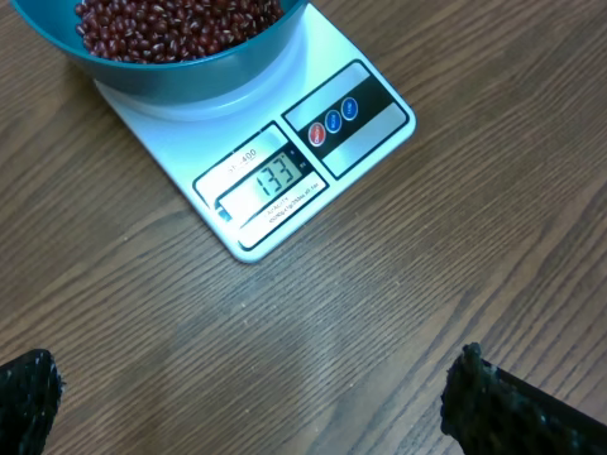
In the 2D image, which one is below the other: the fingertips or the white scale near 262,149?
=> In the 2D image, the fingertips are below the white scale near 262,149.
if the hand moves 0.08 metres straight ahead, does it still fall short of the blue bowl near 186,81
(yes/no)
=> Yes.
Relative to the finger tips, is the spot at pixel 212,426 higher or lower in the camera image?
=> The spot at pixel 212,426 is lower in the camera image.
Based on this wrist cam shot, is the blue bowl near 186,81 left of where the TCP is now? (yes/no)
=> Yes.
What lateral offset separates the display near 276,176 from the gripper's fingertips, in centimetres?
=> The side offset from the fingertips to the display near 276,176 works out to 1 centimetre right.
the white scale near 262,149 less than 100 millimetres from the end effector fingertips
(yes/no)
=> No.
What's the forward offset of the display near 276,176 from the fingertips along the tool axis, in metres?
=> Along the gripper's pointing direction, the display near 276,176 lies ahead of the fingertips by 0.18 metres.
